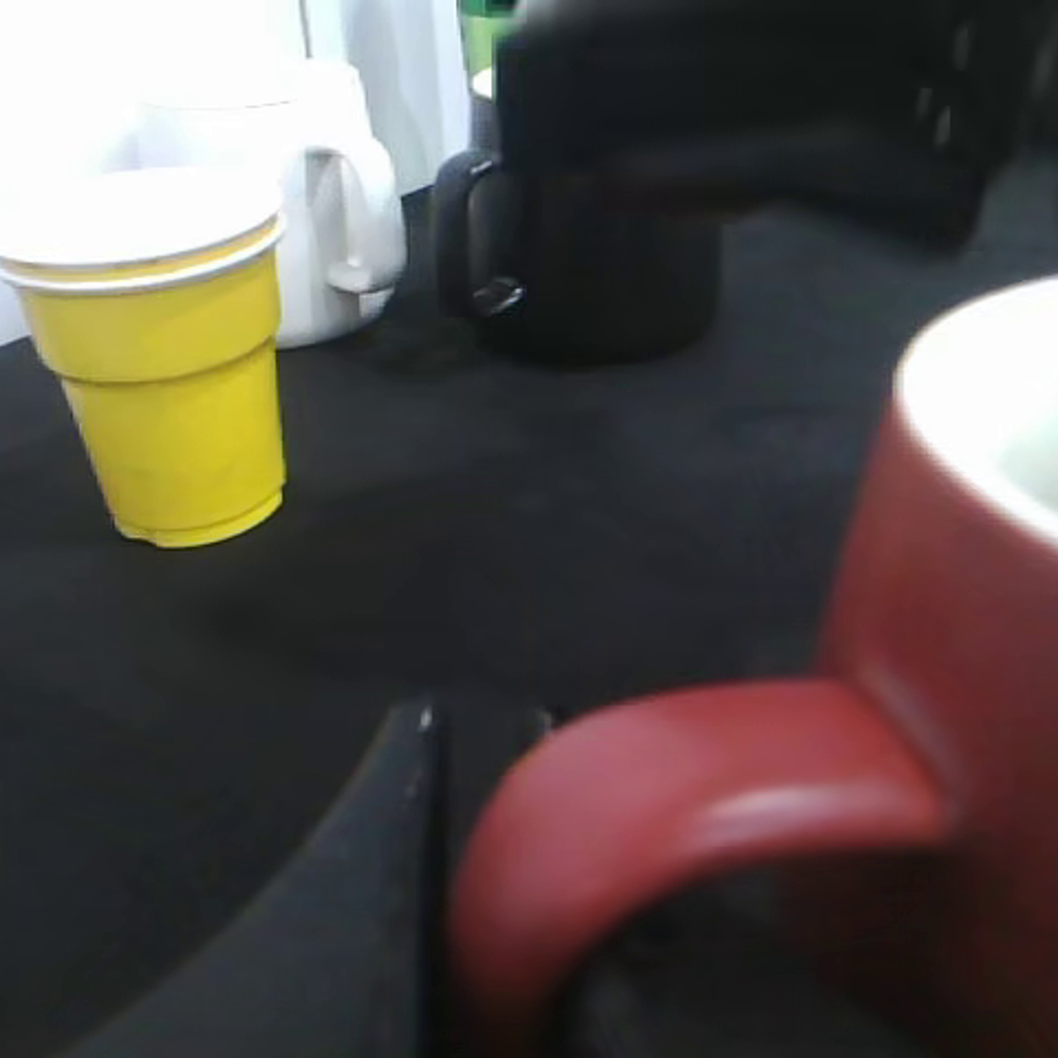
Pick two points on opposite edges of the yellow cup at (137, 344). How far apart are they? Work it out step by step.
True span ≈ 10.3 cm
Edge pixels: (133, 172), (142, 540)
Apparent span = √((142 - 133)² + (540 - 172)²) = 368 px
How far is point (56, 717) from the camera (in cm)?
23.1
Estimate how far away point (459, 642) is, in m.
0.243
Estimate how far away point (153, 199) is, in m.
0.284
